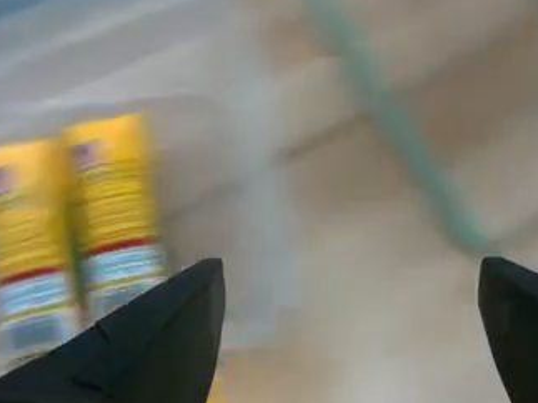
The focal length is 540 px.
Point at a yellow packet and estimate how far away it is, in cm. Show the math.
Position in the image: (122, 252)
Edge pixels: (77, 221), (155, 211)
Size in pixels = sqrt((155 - 77)**2 + (221 - 211)**2) = 79 px
Actual size ~ 3.4 cm
Distance = focal length * actual size / size in pixels = 540 * 3.4 / 79 = 23.2 cm
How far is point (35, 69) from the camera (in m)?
0.28
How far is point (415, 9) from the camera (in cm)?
31.7
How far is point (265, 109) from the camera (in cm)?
28.8
